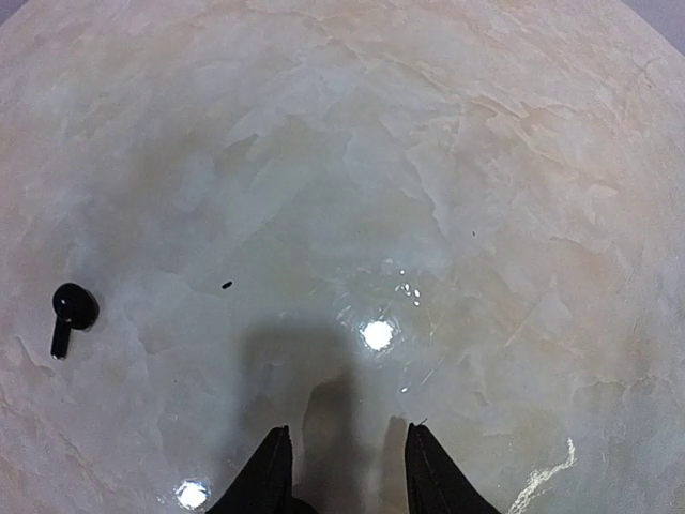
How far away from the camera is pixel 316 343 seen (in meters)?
0.12

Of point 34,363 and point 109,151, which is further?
point 109,151

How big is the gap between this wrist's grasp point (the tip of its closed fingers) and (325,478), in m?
0.02

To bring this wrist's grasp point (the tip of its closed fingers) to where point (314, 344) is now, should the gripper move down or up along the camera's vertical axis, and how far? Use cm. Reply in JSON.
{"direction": "up", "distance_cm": 2.4}

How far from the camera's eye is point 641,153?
14.2cm

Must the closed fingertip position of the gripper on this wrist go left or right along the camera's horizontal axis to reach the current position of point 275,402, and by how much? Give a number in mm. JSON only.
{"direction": "left", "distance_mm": 24}

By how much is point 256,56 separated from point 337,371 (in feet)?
0.46

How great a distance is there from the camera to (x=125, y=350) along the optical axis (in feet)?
0.37

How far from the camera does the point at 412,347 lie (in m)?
0.12

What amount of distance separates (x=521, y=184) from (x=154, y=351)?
154mm

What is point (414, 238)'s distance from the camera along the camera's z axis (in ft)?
0.42

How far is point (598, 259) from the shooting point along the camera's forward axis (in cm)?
12.6

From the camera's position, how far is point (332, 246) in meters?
0.13

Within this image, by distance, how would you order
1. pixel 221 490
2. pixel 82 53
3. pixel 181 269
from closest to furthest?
pixel 221 490, pixel 181 269, pixel 82 53

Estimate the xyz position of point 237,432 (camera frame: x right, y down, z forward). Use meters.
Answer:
(-0.035, 0.058, 0.108)

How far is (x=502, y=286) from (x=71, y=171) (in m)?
0.19

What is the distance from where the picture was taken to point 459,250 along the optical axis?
0.13 m

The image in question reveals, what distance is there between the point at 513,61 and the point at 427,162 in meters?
0.08

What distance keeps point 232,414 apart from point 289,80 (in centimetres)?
13.5

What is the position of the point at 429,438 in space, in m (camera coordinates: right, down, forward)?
(0.021, 0.046, 0.082)

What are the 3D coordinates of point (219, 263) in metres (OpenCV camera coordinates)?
(-0.044, 0.003, 0.124)

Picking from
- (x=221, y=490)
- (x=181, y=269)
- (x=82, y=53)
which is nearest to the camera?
(x=221, y=490)

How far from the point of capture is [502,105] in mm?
145

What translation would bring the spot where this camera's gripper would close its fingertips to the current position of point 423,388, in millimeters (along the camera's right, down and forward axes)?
(25, -9, 20)

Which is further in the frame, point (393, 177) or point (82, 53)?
point (82, 53)

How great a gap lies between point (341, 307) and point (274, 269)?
2.6 centimetres

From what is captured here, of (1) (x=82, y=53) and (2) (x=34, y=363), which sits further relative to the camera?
(1) (x=82, y=53)
